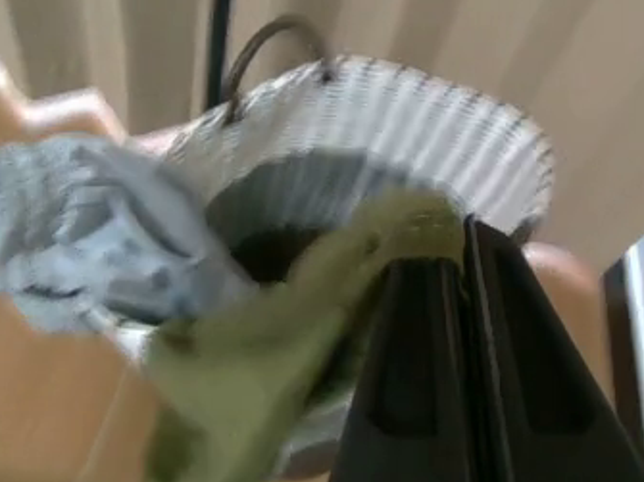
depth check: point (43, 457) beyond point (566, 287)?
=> Nope
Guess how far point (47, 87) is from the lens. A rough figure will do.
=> 1169 millimetres
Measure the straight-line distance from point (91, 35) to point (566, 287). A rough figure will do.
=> 982 millimetres
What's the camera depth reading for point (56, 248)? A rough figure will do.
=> 482 millimetres
